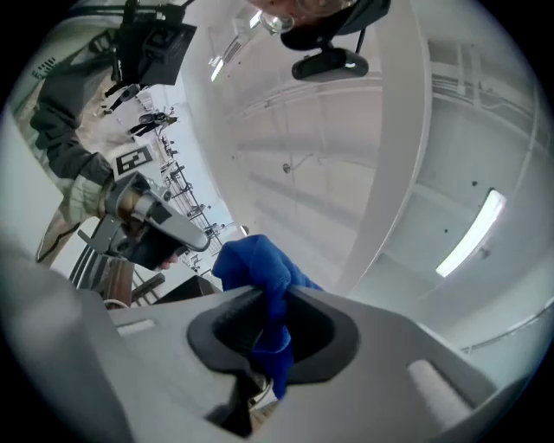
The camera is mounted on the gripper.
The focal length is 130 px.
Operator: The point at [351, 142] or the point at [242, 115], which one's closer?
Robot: The point at [351, 142].
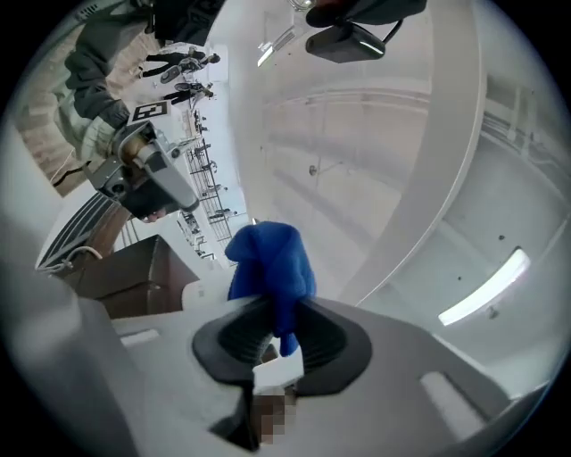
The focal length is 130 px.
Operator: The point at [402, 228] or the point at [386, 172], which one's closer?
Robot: The point at [402, 228].
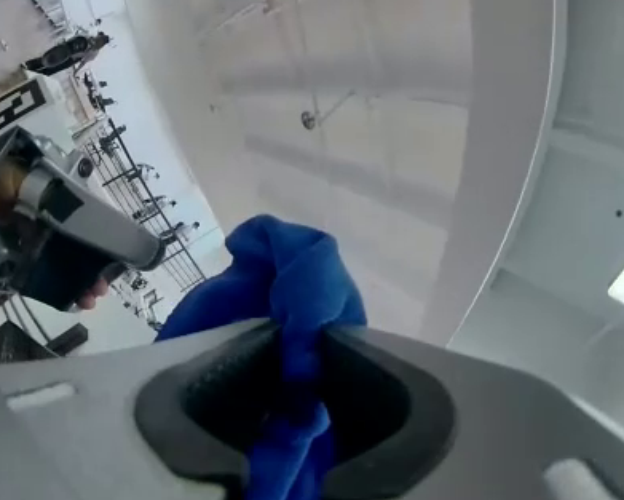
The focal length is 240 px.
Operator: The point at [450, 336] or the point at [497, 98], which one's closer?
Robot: The point at [497, 98].
